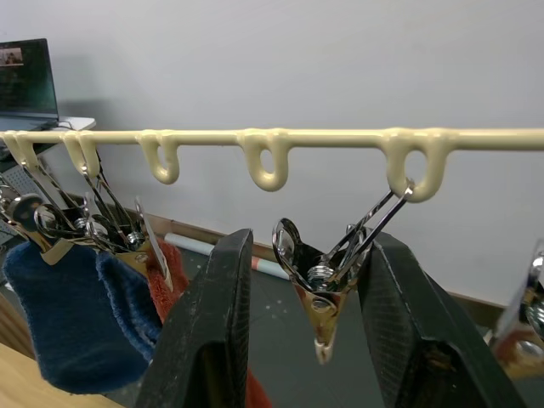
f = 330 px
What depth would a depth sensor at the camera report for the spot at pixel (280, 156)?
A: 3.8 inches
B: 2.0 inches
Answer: A
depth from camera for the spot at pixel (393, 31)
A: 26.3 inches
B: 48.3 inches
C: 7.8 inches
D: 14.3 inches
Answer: A
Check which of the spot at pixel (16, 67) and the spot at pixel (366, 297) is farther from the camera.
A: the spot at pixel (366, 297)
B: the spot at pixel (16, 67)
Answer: B
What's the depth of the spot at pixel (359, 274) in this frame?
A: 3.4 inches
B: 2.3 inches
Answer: A
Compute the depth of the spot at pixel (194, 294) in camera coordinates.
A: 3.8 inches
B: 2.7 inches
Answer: B
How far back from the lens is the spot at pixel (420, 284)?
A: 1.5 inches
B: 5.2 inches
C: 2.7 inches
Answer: C
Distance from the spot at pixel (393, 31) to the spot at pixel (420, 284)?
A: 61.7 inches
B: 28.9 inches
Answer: B
